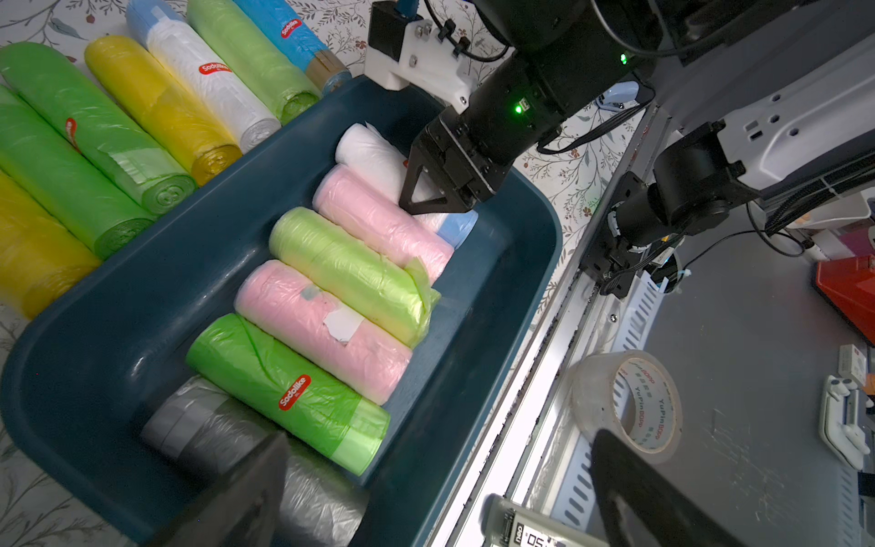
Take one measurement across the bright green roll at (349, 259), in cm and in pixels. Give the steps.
Real span: about 14.0 cm
Opposite edges: (283, 215), (430, 314)
Span in the image = sqrt((430 - 283)^2 + (314 - 215)^2) = 177 px
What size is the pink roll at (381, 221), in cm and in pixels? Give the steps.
Real span: about 12.8 cm
Opposite edges: (322, 182), (445, 265)
Span in the image = sqrt((445 - 322)^2 + (265 - 182)^2) = 148 px
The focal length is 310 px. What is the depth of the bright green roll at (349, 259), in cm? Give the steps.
Distance from the camera = focal length * real span / span in the image = 310 * 14.0 / 177 = 24.5 cm
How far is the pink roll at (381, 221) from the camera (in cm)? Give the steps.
Distance from the camera = focal length * real span / span in the image = 310 * 12.8 / 148 = 26.8 cm
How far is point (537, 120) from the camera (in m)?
0.201
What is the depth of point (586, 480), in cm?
30.6
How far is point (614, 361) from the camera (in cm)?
30.5
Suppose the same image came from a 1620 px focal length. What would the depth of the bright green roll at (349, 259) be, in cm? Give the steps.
Distance from the camera = focal length * real span / span in the image = 1620 * 14.0 / 177 = 128.1 cm
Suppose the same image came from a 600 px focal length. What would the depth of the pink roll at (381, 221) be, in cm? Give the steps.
Distance from the camera = focal length * real span / span in the image = 600 * 12.8 / 148 = 51.9 cm
